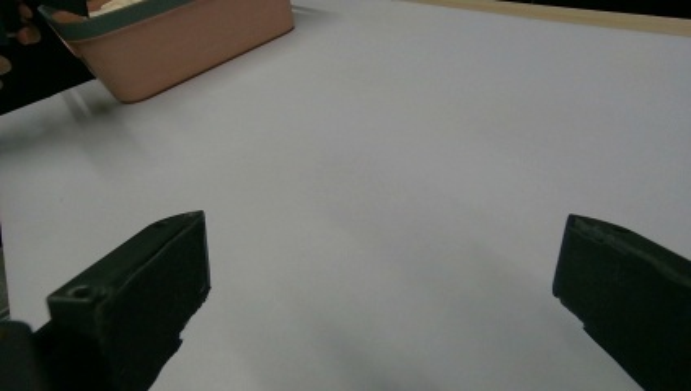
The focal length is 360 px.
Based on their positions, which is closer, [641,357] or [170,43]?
[641,357]

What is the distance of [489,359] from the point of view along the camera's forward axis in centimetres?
14.6

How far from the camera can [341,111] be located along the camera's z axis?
0.308 metres

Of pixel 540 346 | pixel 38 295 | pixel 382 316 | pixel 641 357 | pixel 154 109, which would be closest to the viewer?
pixel 641 357

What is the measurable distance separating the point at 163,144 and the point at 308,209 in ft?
0.591

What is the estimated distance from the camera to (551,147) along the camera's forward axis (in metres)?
0.229

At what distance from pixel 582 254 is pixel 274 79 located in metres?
0.360

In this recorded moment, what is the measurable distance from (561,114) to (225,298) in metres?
0.254

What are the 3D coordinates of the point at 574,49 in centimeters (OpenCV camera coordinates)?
(20.5, -13.0, 31.4)

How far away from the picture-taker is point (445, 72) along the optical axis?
32.5 cm

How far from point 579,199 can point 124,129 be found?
396 mm

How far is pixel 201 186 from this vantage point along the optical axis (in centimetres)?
26.8

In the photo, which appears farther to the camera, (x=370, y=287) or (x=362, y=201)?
(x=362, y=201)

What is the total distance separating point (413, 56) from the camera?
14.20 inches

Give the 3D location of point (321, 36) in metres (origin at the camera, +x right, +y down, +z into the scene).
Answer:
(-0.029, -0.200, 0.445)

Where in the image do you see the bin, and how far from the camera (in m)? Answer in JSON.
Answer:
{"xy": [180, 33], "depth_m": 0.386}

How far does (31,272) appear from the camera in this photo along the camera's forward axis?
0.770ft

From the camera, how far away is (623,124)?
0.233 meters
